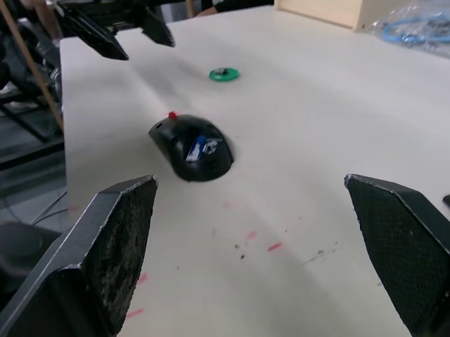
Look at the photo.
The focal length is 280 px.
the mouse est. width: 5.9 cm
